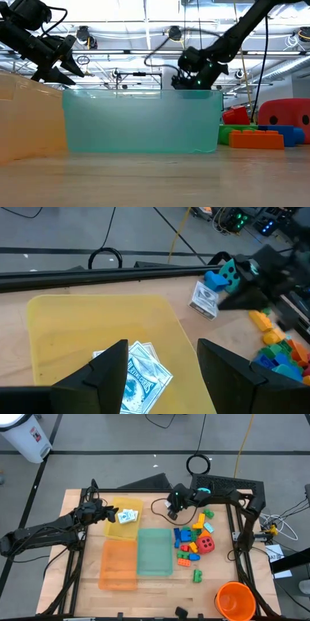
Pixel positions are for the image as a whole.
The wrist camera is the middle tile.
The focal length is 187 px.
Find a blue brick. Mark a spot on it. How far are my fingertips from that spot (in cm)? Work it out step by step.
Where the fingertips would meet: pixel (161, 345), depth ≈ 11.0 cm
Blue brick: pixel (213, 279), depth ≈ 48.9 cm
Ahead = object depth − fingertip depth = 48.9 − 11.0 = 37.9 cm
Right of the fingertips ≈ 17.3 cm
Down from the fingertips ≈ -10.5 cm
Straight-line distance = √(ahead² + right² + down²) = √(37.9² + 17.3² + (-10.5)²) = 43.0 cm
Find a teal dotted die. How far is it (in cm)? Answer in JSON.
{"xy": [228, 270], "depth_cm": 52.9}
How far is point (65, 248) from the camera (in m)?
1.676
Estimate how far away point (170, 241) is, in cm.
270.0
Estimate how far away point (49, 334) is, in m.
0.246
